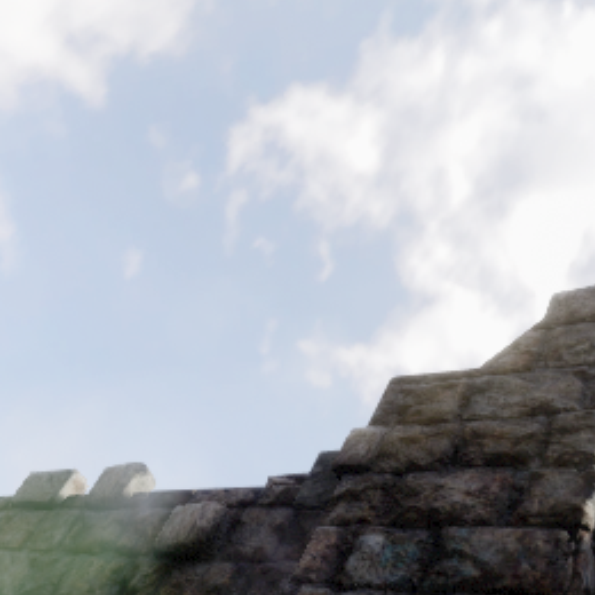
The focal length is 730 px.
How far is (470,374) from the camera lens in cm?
414

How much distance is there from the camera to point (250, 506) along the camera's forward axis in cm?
447

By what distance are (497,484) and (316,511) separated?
1.23 metres

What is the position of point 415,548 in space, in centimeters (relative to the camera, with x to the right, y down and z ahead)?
(53, 115, 319)

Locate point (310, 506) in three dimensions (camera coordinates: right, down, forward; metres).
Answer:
(0.07, 1.28, 4.20)

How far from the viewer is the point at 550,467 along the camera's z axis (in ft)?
10.7

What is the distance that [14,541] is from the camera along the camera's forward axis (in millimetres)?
5424

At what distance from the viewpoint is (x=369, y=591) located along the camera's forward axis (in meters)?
3.08

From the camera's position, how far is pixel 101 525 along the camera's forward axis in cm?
505

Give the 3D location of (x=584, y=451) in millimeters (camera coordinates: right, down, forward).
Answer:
(1261, 722, 3276)

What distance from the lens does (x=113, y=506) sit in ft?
16.8

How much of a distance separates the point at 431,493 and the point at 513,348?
1098 millimetres

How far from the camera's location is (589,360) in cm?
381

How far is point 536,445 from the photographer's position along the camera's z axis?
344cm
